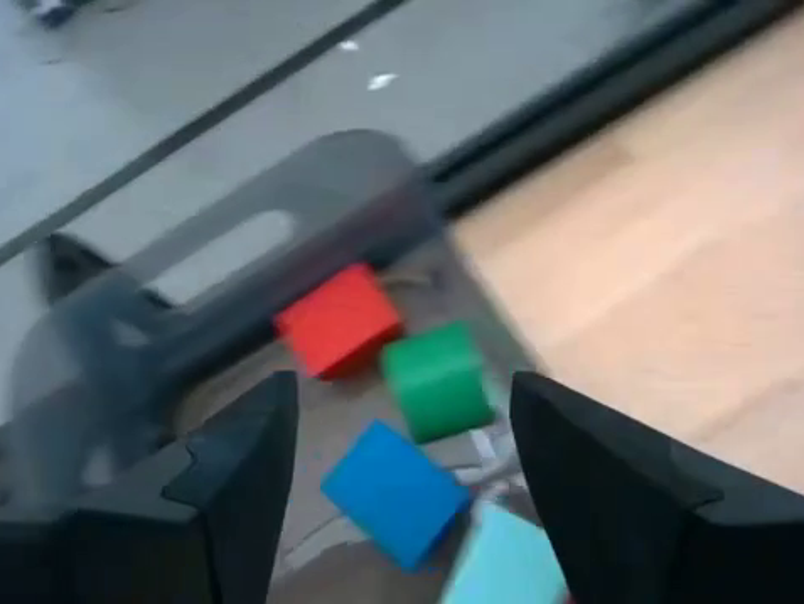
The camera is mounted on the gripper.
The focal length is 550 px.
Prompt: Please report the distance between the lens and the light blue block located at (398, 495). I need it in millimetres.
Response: 171 mm

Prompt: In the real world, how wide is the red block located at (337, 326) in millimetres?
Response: 39 mm

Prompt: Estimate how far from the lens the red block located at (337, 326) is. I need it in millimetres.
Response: 202 mm

